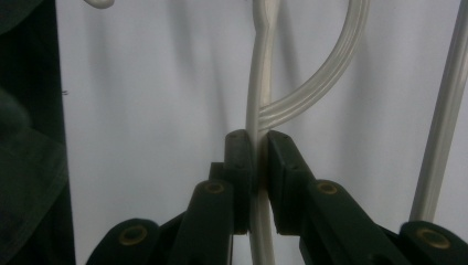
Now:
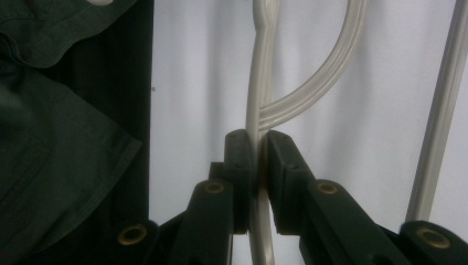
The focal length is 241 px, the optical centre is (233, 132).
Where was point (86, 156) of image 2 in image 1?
[11, 176]
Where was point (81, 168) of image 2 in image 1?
[6, 191]
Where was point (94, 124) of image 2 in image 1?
[16, 138]
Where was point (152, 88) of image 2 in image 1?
[62, 91]
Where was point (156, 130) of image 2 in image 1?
[72, 140]
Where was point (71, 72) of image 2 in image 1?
out of view
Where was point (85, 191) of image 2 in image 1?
[15, 217]
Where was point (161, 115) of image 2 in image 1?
[76, 121]
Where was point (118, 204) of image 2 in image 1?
[56, 227]
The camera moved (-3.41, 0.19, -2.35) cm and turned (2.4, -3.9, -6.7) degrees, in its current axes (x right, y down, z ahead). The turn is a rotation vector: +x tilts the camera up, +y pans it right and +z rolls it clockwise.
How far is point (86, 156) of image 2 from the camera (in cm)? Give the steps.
Same point in image 1: (11, 176)
Lens distortion: small
With the camera's turn undone = (11, 176) rotated by (-2.4, 3.9, 6.7) degrees = (34, 160)
Disparity in x = 34 - 86 = -52 px
Pixels from centre = 34 - 233 = -199 px
Depth = (focal length * move right - pixels from centre * move ahead) / disparity = (241 * (-3.41) - (-199) * (-2.35)) / (-52) = (-821.81 - 467.65) / (-52) = -1289.46 / (-52) = 24.8 cm
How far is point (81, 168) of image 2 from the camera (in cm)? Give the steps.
Same point in image 1: (6, 191)
Lens distortion: small
With the camera's turn undone = (6, 191) rotated by (-2.4, 3.9, 6.7) degrees = (28, 173)
Disparity in x = 28 - 81 = -53 px
Pixels from centre = 28 - 233 = -205 px
Depth = (focal length * move right - pixels from centre * move ahead) / disparity = (241 * (-3.41) - (-205) * (-2.35)) / (-53) = (-821.81 - 481.75) / (-53) = -1303.56 / (-53) = 24.6 cm
